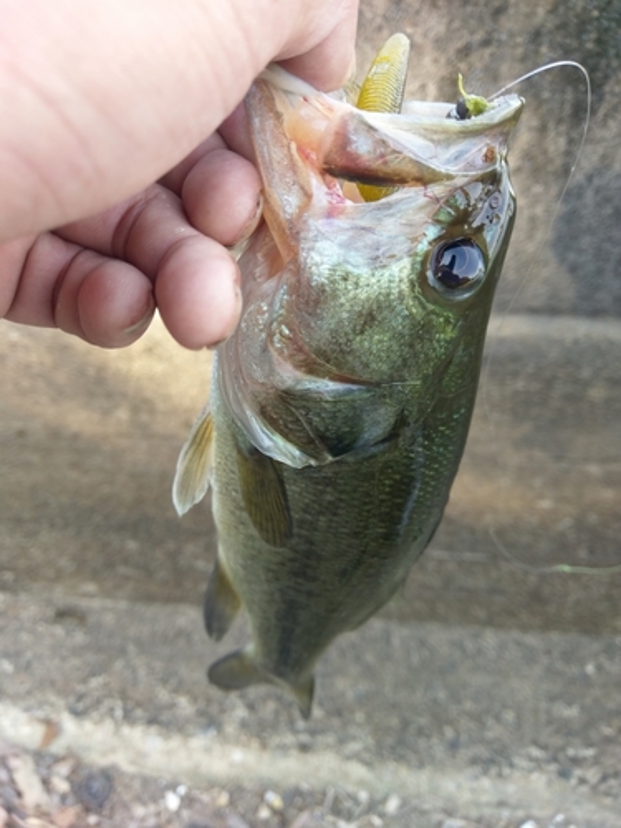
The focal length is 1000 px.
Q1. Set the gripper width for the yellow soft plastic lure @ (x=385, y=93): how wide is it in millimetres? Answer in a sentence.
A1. The yellow soft plastic lure @ (x=385, y=93) is roughly 13 millimetres across.

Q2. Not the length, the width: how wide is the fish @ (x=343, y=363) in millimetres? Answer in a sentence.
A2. A grasp on the fish @ (x=343, y=363) requires a jaw opening of about 79 millimetres.

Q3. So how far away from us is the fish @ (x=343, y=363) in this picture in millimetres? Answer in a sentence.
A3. From where the picture was taken, the fish @ (x=343, y=363) is about 314 millimetres away.

